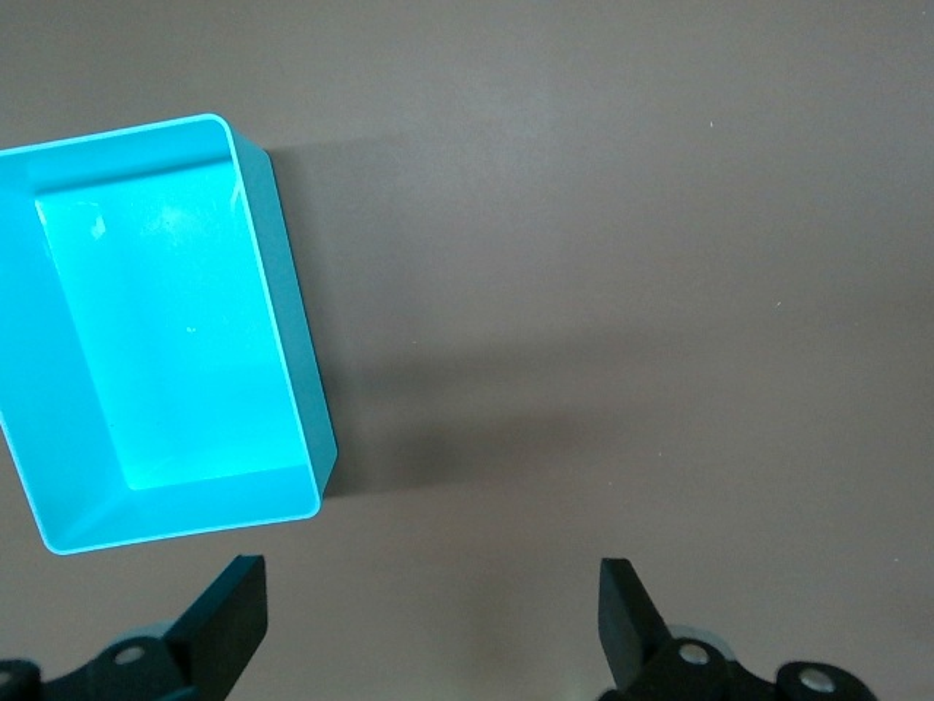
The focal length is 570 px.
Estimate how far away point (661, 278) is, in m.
0.522
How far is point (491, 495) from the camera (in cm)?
57.2
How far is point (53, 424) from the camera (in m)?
0.487
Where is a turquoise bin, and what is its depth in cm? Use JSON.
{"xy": [164, 409], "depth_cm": 55.2}
